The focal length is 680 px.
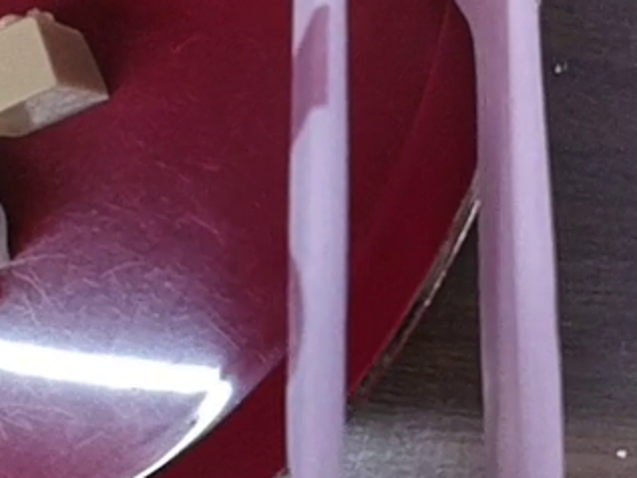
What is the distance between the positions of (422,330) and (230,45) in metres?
0.066

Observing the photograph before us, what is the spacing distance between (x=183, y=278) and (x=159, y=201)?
0.015 meters

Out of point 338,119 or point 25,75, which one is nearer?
point 338,119

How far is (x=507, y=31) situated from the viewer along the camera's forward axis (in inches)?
2.79

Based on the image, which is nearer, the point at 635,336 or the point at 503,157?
the point at 503,157

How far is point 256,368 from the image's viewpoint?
0.132 meters

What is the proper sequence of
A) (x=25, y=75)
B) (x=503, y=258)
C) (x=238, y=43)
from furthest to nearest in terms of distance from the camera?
(x=238, y=43) → (x=25, y=75) → (x=503, y=258)

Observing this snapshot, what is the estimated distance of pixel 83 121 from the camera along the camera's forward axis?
124 mm

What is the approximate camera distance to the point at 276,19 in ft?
0.392

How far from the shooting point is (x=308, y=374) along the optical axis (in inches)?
2.65

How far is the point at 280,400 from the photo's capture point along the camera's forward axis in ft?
0.407

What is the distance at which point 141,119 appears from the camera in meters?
0.124

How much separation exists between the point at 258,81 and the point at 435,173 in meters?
0.037

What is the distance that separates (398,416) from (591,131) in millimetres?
70

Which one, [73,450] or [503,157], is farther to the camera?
[73,450]

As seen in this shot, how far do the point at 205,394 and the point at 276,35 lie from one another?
7.1 cm

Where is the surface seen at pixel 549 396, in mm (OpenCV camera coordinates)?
(23, 16, 64)

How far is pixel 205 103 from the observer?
0.404 feet

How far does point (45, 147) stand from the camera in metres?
0.125

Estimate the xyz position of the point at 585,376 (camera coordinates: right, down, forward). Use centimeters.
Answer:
(5.6, 2.9, 13.3)

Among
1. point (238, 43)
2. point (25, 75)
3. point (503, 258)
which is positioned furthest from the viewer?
point (238, 43)

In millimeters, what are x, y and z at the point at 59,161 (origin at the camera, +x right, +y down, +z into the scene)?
(-50, -15, 126)
